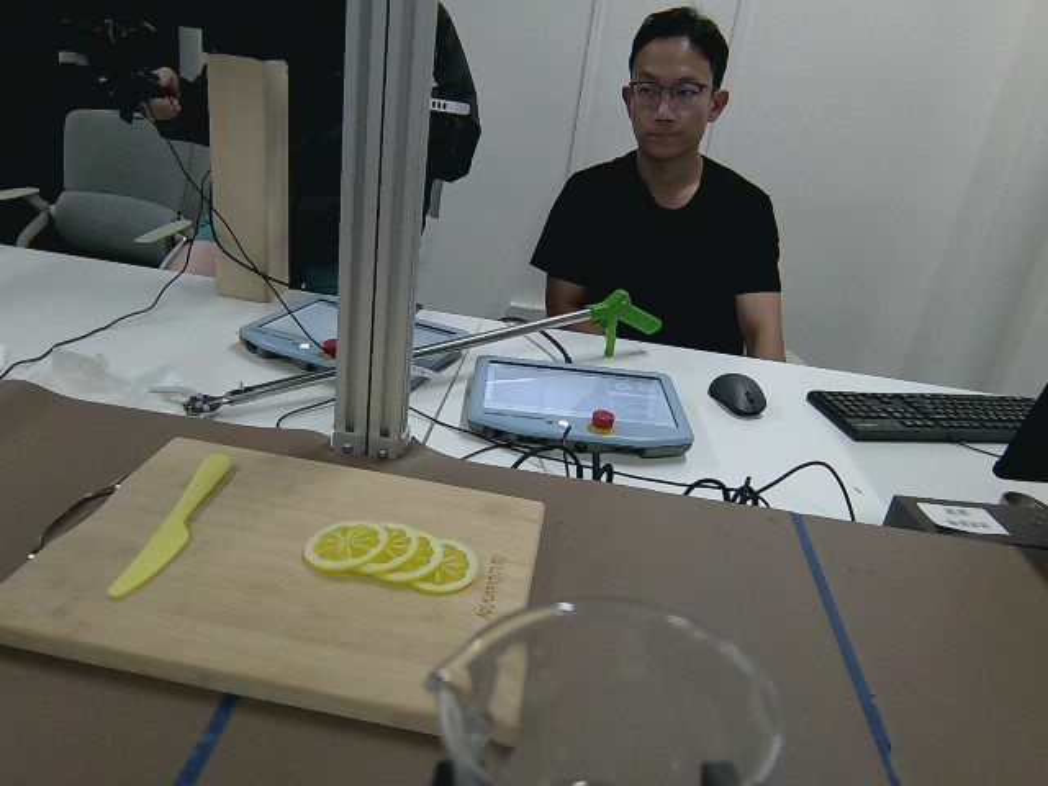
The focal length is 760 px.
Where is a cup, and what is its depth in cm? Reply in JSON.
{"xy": [609, 691], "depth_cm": 21.8}
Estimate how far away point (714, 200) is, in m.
1.526
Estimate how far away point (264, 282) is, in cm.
131.6
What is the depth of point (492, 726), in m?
0.215
